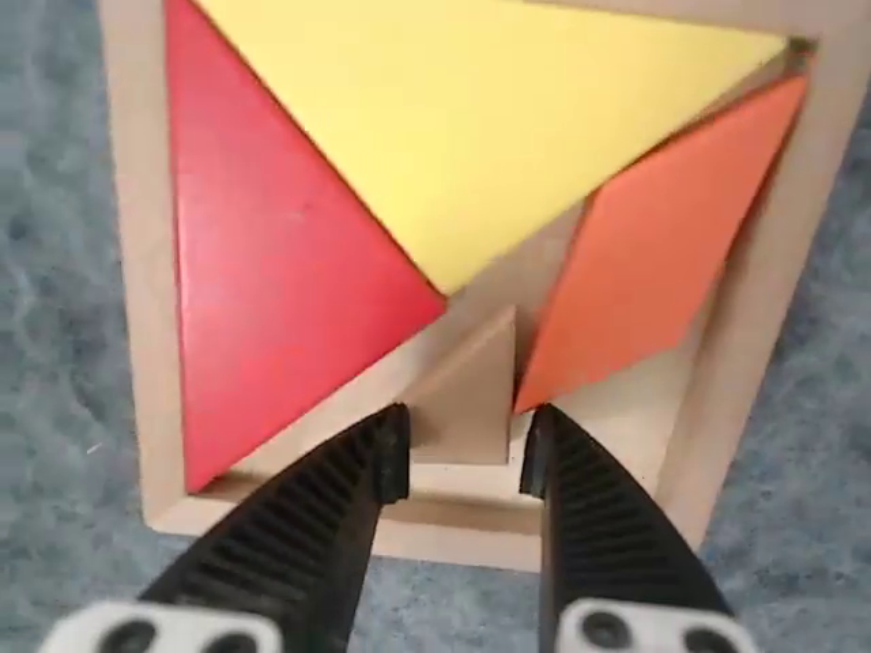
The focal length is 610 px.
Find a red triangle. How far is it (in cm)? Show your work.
Pixel: (274, 274)
Edges: (176, 245), (389, 236)
Size in the image = sqrt((389 - 176)**2 + (245 - 236)**2) = 213 px
Actual size ~ 3.8 cm
Distance = focal length * actual size / size in the image = 610 * 3.8 / 213 = 10.9 cm
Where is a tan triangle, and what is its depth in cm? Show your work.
Pixel: (471, 388)
Edges: (416, 383), (513, 388)
Size in the image = sqrt((513 - 416)**2 + (388 - 383)**2) = 97 px
Actual size ~ 2.0 cm
Distance = focal length * actual size / size in the image = 610 * 2.0 / 97 = 12.6 cm
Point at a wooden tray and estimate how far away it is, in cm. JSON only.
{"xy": [151, 274], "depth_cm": 11.2}
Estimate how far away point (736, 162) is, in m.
0.104
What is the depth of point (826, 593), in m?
0.150
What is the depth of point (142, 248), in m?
0.110
